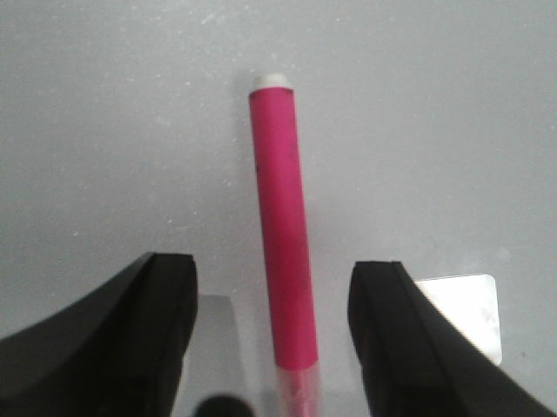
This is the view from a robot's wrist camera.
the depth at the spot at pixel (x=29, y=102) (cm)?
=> 15.1 cm
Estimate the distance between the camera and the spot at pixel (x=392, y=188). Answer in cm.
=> 15.5 cm
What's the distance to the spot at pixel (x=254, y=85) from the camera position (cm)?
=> 14.4 cm
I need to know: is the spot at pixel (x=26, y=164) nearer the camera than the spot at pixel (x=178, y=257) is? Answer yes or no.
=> no
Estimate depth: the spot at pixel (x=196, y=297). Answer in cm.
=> 11.2 cm
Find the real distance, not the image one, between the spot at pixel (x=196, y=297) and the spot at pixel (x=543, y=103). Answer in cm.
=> 14.0 cm
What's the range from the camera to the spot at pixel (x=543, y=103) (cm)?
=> 15.7 cm
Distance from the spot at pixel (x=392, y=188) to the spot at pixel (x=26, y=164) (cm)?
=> 13.0 cm
